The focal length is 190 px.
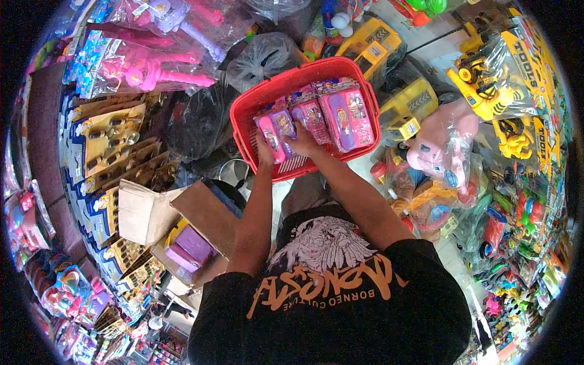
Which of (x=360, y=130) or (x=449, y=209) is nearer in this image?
(x=360, y=130)

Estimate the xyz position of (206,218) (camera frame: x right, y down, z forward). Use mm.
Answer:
(-261, 107, 520)

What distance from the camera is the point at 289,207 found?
0.67 meters

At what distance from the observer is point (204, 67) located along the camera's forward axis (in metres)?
0.44

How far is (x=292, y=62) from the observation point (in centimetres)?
72.1

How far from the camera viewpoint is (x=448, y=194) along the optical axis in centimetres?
81.4

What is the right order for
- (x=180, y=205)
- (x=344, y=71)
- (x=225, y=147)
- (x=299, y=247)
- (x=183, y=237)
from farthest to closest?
(x=225, y=147)
(x=183, y=237)
(x=180, y=205)
(x=344, y=71)
(x=299, y=247)

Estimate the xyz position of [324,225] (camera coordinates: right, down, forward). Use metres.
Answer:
(0.065, 0.086, 0.373)

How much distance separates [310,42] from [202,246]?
1176mm

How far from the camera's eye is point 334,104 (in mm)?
439

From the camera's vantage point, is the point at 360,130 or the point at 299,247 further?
the point at 360,130

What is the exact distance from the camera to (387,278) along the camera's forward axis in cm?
19.9

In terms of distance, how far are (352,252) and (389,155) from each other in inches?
40.42

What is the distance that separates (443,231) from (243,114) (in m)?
1.53

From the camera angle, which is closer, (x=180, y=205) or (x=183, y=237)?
(x=180, y=205)

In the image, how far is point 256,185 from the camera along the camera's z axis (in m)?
0.51

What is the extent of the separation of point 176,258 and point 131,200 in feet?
1.25

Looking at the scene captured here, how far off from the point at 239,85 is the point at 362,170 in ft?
3.36

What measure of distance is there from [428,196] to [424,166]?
261 mm

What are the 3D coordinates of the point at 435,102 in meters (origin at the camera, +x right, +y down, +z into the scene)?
(0.801, -0.453, 0.752)

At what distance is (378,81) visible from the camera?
79.5 cm

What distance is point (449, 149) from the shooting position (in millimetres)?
553

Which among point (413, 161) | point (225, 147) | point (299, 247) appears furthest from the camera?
point (225, 147)
